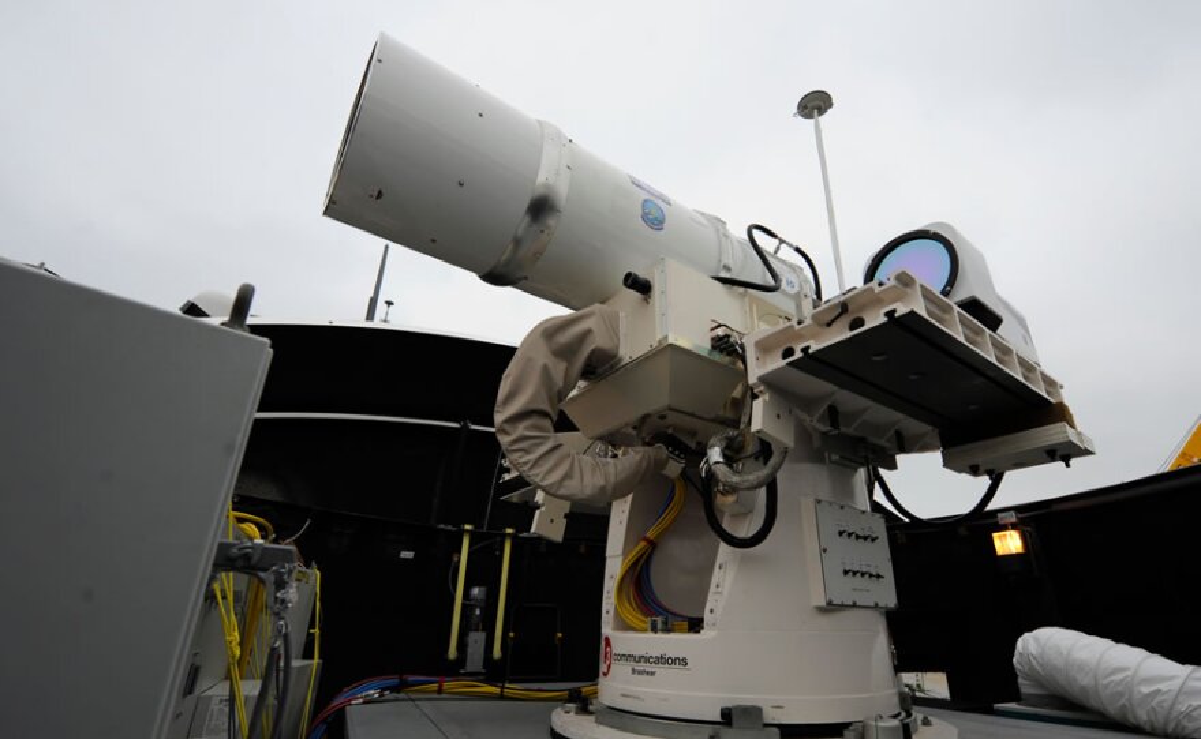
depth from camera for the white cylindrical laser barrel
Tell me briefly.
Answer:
I'd say 7.6 ft.
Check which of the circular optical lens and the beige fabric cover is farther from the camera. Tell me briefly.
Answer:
The circular optical lens is the more distant one.
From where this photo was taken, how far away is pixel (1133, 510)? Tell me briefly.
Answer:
Estimated at 10.4 ft.
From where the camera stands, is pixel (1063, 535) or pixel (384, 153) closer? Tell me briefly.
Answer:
Pixel (384, 153) is closest.
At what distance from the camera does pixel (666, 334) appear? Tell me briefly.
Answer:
About 7.5 ft from the camera.
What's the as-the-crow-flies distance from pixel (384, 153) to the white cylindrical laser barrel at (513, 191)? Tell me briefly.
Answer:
approx 1.4 ft
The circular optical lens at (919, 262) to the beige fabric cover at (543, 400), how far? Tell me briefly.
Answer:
Straight line: 5.2 ft.
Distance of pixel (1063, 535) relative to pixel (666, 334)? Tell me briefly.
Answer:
Roughly 8.4 ft in a straight line.
